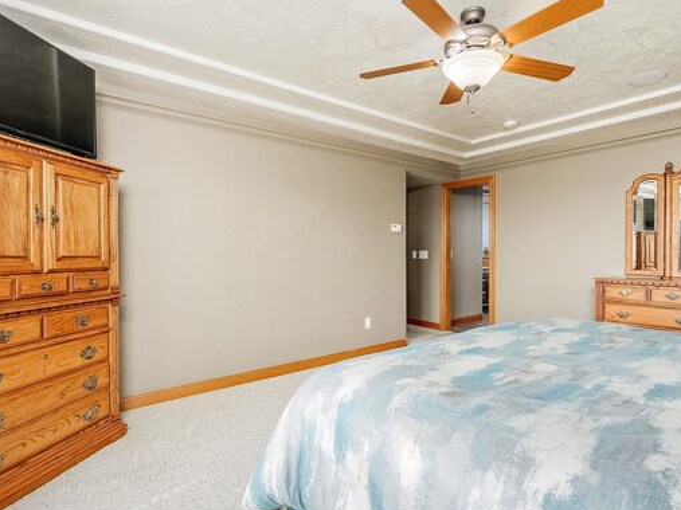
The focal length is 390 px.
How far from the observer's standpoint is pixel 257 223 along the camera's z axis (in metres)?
3.70

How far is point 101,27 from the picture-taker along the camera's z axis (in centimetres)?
243

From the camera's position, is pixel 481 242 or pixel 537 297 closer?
pixel 537 297

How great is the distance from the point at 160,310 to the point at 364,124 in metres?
2.57

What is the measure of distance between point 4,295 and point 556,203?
486 cm

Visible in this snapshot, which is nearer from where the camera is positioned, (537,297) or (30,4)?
(30,4)

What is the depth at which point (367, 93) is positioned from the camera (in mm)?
3286

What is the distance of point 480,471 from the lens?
3.05 ft

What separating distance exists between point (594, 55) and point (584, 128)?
1.44 metres

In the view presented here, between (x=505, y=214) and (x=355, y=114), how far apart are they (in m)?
2.47

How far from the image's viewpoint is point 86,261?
2.36 m

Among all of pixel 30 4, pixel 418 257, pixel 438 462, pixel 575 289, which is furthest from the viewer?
pixel 418 257

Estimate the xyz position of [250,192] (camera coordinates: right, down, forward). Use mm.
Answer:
(-821, -580, 3657)

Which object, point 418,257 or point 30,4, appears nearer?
point 30,4

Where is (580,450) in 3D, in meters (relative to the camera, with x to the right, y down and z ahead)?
(0.57, 0.46, 0.88)

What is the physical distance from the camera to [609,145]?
393cm

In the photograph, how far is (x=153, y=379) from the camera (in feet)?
10.3

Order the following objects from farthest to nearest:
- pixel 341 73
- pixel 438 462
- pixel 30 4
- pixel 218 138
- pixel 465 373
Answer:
1. pixel 218 138
2. pixel 341 73
3. pixel 30 4
4. pixel 465 373
5. pixel 438 462

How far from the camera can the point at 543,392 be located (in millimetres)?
1235

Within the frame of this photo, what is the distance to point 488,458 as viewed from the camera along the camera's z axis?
0.94 metres

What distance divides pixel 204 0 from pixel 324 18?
0.65m

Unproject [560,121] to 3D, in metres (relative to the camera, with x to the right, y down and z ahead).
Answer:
(2.23, -1.35, 3.79)

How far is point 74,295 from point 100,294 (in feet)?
0.57
